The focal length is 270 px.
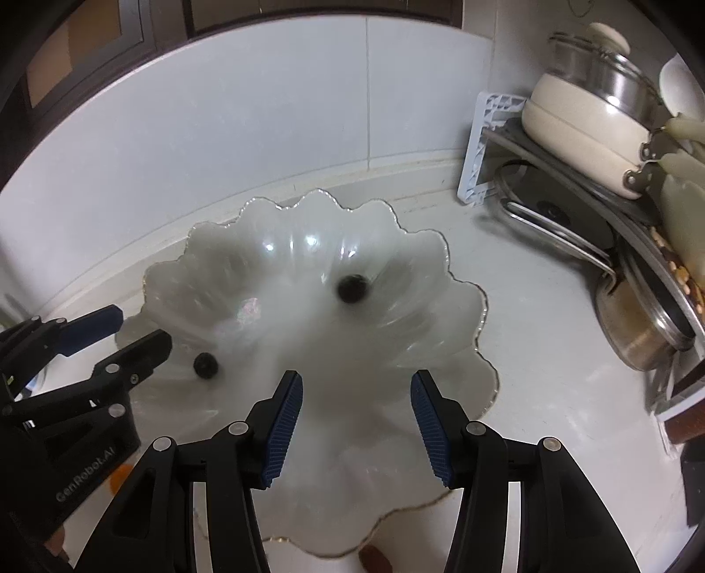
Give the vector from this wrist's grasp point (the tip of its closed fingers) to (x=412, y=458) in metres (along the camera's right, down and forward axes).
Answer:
(0.033, 0.057, 0.013)

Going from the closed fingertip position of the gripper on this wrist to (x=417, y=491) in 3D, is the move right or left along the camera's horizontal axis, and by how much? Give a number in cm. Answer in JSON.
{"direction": "right", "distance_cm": 3.0}

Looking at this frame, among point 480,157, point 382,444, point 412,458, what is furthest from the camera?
point 480,157

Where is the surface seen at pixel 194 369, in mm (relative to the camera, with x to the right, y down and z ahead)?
(-141, 57, 201)

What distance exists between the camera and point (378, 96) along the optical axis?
0.239m

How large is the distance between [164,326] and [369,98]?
311mm

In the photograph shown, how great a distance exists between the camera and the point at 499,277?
10.74 inches

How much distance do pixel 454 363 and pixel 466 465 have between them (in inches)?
4.43

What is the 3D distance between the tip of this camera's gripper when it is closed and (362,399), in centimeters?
7.6

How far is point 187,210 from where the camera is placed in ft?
0.829

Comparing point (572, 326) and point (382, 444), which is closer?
point (382, 444)

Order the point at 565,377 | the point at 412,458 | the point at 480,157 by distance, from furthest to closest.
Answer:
the point at 480,157 → the point at 565,377 → the point at 412,458

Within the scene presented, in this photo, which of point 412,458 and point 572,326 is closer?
point 412,458

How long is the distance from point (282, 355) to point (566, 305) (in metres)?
0.312

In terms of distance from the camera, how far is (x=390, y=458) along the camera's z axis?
6.05 inches

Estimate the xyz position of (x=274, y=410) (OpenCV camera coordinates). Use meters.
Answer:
(-0.029, 0.037, 0.087)

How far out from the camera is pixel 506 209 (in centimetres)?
23.1

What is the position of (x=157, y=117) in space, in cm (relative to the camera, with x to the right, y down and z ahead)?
(-18.8, -17.5, 15.8)

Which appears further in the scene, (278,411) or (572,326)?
(572,326)

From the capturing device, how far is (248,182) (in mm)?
266

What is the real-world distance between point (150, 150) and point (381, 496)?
0.345 m

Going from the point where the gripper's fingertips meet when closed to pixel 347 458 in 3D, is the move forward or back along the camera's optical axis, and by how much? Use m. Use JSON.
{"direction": "forward", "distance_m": 0.036}

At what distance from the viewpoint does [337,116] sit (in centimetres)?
24.4

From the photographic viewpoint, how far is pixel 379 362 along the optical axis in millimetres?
212

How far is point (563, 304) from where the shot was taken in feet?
0.818

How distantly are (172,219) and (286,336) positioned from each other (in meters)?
0.199

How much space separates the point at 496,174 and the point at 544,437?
0.318 m
